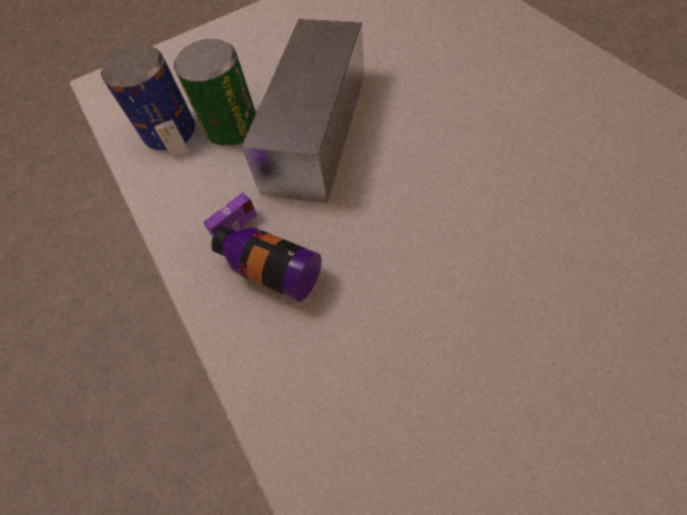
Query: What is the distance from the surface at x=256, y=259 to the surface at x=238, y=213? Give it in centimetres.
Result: approximately 8.7 centimeters
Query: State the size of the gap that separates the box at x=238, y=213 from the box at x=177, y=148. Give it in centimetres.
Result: approximately 13.5 centimeters
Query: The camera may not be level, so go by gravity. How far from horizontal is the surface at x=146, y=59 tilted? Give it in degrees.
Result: approximately 0 deg
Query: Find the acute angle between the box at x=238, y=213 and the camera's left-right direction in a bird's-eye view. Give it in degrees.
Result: approximately 44 deg
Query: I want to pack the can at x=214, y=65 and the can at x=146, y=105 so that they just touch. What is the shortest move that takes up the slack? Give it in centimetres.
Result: approximately 1.3 centimeters
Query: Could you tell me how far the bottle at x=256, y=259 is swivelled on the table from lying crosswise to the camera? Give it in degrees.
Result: approximately 27 deg
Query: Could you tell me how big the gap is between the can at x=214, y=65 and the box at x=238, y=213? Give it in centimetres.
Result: approximately 10.6 centimeters
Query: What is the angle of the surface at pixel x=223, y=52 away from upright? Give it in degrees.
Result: approximately 89 deg
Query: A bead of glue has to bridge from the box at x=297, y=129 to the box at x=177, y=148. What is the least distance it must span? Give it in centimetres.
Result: approximately 11.8 centimeters
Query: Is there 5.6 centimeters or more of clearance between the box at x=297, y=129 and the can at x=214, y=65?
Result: no
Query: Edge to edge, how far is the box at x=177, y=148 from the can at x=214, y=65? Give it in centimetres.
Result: approximately 2.8 centimeters
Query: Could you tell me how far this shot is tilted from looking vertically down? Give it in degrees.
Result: approximately 30 deg
